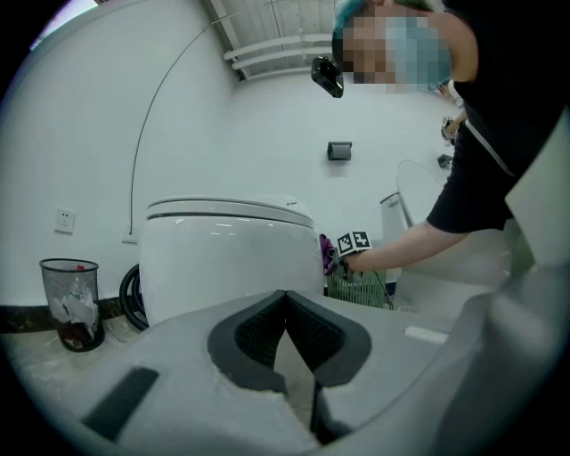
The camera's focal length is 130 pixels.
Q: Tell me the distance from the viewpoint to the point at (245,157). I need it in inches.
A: Somewhere near 42 inches.
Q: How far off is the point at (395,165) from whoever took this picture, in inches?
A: Maybe 33 inches.
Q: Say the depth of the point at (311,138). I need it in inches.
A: It's about 39 inches away.
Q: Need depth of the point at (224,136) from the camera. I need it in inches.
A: Approximately 46 inches.
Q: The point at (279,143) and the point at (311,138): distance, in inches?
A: Estimated: 11 inches.
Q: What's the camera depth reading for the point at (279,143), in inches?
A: Around 41 inches.
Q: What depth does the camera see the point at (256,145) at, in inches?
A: Estimated at 42 inches.
